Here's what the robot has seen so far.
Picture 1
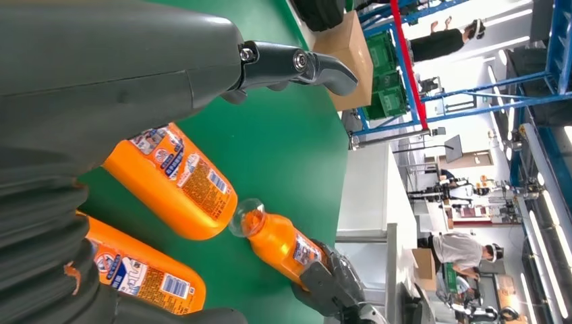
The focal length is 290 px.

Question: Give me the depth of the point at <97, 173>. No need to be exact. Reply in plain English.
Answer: The point at <97, 173> has a depth from the camera of 11 inches.

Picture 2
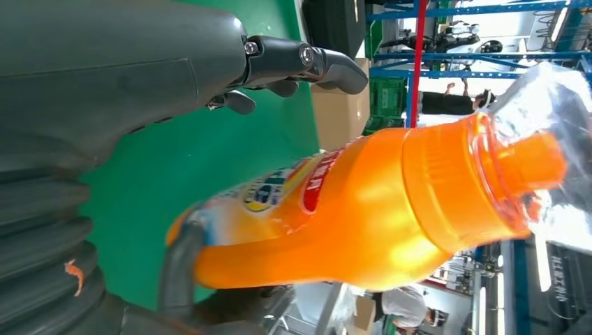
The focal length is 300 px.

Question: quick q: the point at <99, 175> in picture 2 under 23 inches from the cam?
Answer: Yes.

